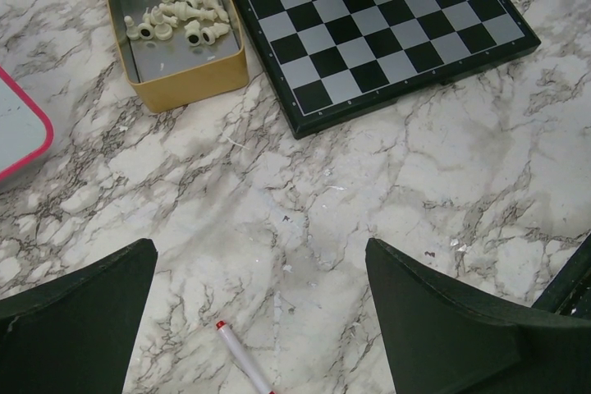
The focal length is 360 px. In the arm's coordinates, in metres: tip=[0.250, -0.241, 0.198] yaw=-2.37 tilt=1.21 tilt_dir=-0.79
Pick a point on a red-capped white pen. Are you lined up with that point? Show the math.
Red-capped white pen: pixel (238, 350)
Where the gripper would land if it went straight down: (274, 289)
Error right in the image ≈ -0.030 m
Error up in the image ≈ -0.052 m
Image right, in the arm's axes = (cos(yaw), sin(yaw)) = (cos(-2.37), sin(-2.37)) = (-0.717, -0.697)
Image up, in the arm's axes = (-sin(yaw), cos(yaw)) = (0.697, -0.717)
Move = error right × image right + error up × image up = -0.030 × (-0.717, -0.697) + (-0.052) × (0.697, -0.717) = (-0.015, 0.058) m
New position = tip + move = (0.250, -0.241) + (-0.015, 0.058) = (0.235, -0.183) m
Distance to move = √((-0.015)² + 0.058²) = 0.060 m
Lined up (within 0.02 m)? 0.060 ≥ 0.02, so no
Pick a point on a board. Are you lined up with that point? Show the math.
Board: pixel (351, 52)
Where the gripper would land if it went straight down: (274, 289)
Error right in the image ≈ 0.083 m
Error up in the image ≈ 0.237 m
Image right, in the arm's axes = (cos(yaw), sin(yaw)) = (cos(-2.37), sin(-2.37)) = (-0.717, -0.697)
Image up, in the arm's axes = (-sin(yaw), cos(yaw)) = (0.697, -0.717)
Move = error right × image right + error up × image up = 0.083 × (-0.717, -0.697) + 0.237 × (0.697, -0.717) = (0.106, -0.228) m
New position = tip + move = (0.250, -0.241) + (0.106, -0.228) = (0.356, -0.469) m
Distance to move = √(0.106² + (-0.228)²) = 0.251 m
Lined up (within 0.02 m)? 0.251 ≥ 0.02, so no
